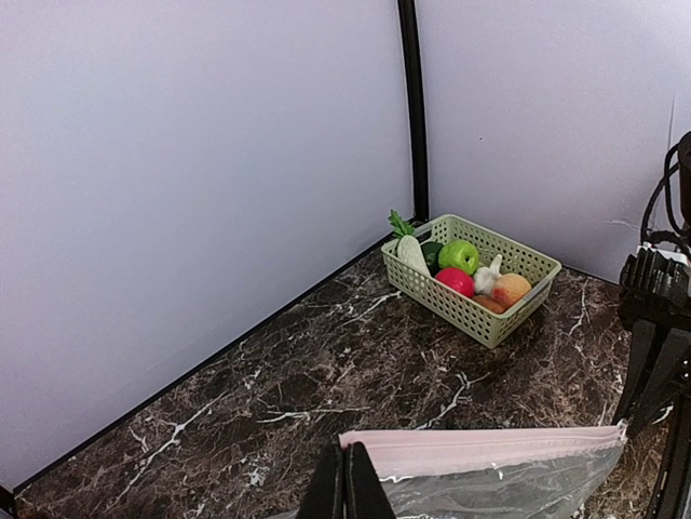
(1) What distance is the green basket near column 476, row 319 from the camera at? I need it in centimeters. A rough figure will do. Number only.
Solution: 56
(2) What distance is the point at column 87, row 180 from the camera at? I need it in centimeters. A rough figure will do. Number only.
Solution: 43
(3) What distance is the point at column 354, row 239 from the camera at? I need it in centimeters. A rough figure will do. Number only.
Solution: 87
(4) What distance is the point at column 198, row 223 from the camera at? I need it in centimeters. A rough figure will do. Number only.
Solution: 58
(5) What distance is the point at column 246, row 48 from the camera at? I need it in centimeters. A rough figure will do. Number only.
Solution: 53
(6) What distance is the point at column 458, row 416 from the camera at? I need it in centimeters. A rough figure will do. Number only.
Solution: 47
